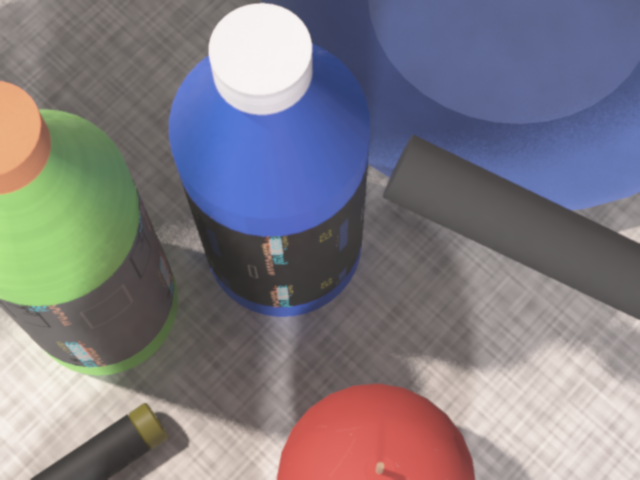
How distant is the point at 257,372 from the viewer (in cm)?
47.2

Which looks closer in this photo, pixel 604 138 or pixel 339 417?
pixel 339 417

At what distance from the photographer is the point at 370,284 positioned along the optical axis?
1.588 feet

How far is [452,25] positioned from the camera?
521 mm

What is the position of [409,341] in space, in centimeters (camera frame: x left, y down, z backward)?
(-3.7, 4.2, -47.6)

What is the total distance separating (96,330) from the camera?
412mm

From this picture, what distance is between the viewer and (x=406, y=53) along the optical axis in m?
0.516

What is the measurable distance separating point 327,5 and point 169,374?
7.14 inches

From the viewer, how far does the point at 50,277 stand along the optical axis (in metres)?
0.356

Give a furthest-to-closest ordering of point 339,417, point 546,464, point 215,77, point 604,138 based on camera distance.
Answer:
point 604,138 > point 546,464 > point 339,417 > point 215,77

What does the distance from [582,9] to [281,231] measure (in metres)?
0.221

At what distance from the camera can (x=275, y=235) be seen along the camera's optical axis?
38.4 centimetres

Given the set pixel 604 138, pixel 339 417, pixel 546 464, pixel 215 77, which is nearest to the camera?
pixel 215 77

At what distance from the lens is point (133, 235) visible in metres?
0.380

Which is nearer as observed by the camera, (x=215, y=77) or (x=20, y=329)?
(x=215, y=77)

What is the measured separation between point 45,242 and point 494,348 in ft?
0.677

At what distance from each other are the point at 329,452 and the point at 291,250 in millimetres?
72

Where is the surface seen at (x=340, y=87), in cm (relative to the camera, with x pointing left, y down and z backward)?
(-0.7, -4.9, -36.7)

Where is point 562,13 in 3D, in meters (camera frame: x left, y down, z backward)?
(-0.112, -0.104, -0.522)

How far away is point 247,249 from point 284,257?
14mm

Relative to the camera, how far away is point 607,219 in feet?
1.617

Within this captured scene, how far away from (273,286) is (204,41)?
0.144 meters

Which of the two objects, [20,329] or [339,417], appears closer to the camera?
[339,417]
